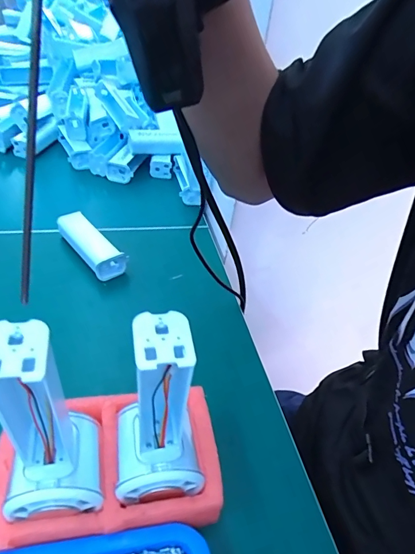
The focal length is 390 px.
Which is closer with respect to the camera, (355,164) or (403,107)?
(403,107)

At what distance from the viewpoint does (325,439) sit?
37.2 centimetres

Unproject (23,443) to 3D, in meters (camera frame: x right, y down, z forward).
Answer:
(-0.104, 0.094, 0.203)

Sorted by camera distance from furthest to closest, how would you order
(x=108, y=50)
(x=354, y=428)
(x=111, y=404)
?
(x=108, y=50)
(x=354, y=428)
(x=111, y=404)

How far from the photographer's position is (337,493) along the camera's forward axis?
1.061 ft

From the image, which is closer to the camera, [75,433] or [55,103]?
[75,433]

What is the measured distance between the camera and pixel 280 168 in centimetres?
29.8

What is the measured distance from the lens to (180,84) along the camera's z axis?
0.683 feet

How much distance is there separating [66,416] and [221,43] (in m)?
0.258

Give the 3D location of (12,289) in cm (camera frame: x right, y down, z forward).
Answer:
(-24.8, 2.0, 48.9)

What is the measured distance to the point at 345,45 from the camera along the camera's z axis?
0.831ft

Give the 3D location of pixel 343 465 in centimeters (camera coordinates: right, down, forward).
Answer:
(12.6, 17.6, 33.5)

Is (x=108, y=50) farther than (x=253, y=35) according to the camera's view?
Yes

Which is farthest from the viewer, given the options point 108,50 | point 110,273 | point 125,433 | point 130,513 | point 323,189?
point 108,50

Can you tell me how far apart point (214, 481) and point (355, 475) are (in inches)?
6.27

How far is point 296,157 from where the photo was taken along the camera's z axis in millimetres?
289

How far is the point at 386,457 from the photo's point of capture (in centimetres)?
30.3

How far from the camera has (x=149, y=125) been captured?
64.8cm

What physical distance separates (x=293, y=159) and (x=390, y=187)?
0.258ft

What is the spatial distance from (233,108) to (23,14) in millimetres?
1181

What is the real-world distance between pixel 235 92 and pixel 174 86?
0.115 metres

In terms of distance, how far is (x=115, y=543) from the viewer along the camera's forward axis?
0.709 feet

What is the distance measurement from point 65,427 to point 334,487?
0.817ft
